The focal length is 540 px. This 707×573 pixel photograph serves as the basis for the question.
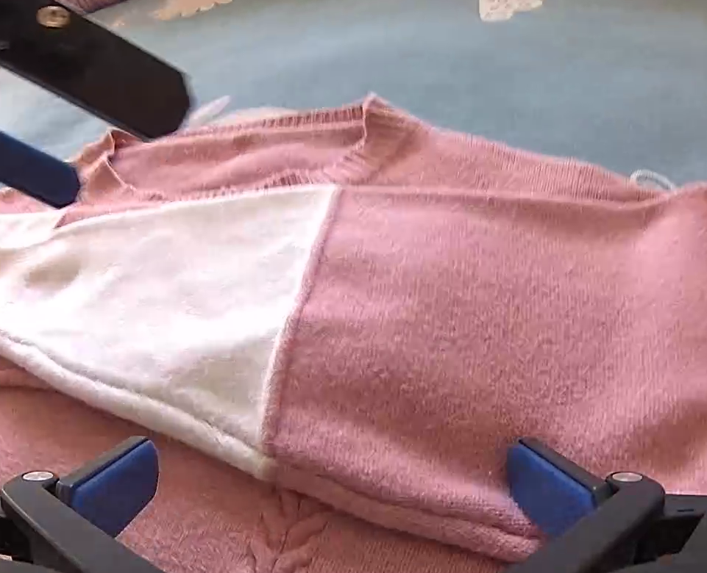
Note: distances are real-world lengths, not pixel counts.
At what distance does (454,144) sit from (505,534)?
0.597 ft

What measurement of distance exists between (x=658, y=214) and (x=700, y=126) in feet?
0.33

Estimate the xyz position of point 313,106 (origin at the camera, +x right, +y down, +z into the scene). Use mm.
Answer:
(-24, -110, 324)

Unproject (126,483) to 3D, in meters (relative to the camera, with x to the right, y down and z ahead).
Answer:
(-0.051, 0.043, 0.109)

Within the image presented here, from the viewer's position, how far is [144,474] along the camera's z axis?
118 mm

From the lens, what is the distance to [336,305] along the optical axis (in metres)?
0.18

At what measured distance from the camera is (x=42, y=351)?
0.20 meters

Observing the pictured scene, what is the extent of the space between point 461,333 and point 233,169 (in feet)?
0.56

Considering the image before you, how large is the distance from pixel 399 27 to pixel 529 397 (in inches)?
13.24

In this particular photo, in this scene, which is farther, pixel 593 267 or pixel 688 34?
pixel 688 34

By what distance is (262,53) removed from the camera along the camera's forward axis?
0.41m

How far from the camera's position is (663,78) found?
0.928 feet

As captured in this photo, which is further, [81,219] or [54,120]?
[54,120]

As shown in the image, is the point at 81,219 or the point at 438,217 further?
the point at 81,219

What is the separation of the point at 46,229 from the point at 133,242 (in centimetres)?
9.2

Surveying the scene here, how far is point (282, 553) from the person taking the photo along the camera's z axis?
142 mm

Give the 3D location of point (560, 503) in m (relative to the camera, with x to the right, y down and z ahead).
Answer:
(0.044, 0.044, 0.102)

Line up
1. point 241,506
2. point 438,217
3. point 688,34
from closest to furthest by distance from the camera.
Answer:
point 241,506, point 438,217, point 688,34

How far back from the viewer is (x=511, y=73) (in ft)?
1.02

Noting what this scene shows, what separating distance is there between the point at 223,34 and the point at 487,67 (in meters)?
0.28

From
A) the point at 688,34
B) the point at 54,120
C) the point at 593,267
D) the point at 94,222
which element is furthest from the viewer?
the point at 54,120

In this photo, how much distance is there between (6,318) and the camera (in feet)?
0.75

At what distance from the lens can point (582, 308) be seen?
17.5 centimetres
